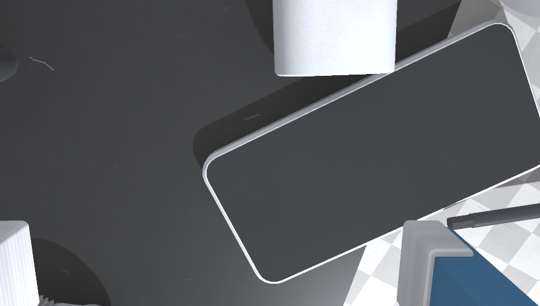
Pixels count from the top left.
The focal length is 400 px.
three-part TCP move to the charger:
0.034 m to the right, 0.055 m up, 0.044 m forward
forward distance from the jaw tips along the gripper's axis to the phone:
0.081 m
distance from fingertips to point <504, 231>:
0.160 m
pre-approach end effector alignment for point <533, 32>:
0.128 m to the right, 0.059 m up
